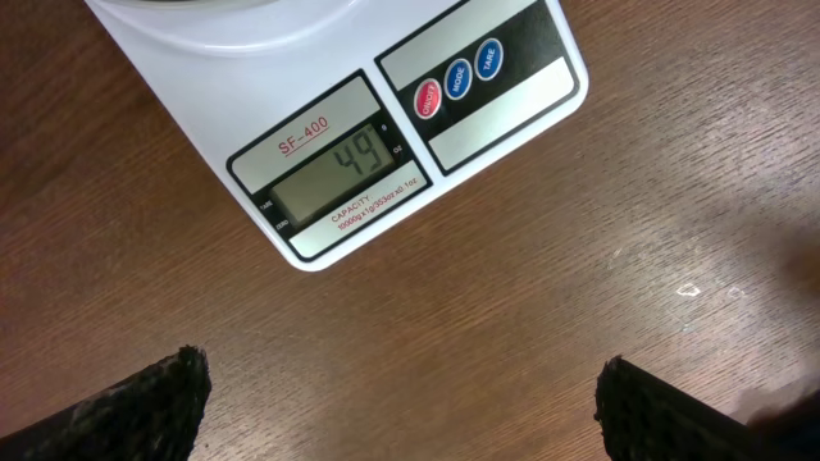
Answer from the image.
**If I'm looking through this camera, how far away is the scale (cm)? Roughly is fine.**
17

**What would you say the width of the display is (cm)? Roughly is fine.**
2

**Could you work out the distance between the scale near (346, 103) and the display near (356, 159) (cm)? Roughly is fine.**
2

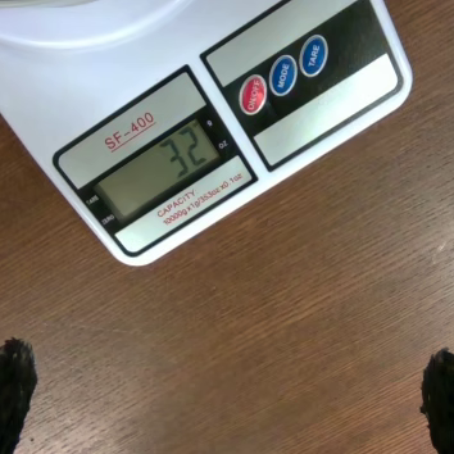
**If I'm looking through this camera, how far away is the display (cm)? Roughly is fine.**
18

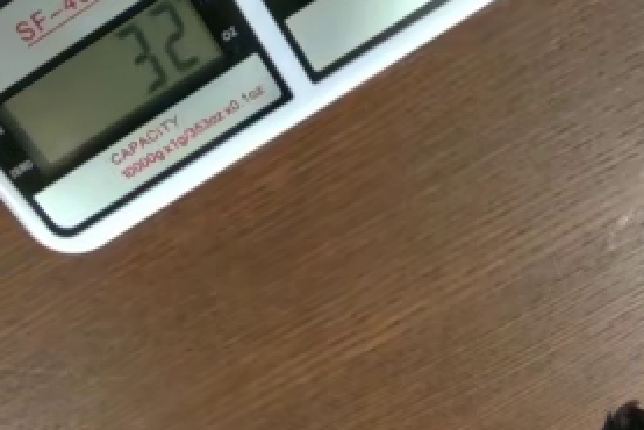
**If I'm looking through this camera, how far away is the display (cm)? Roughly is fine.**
18

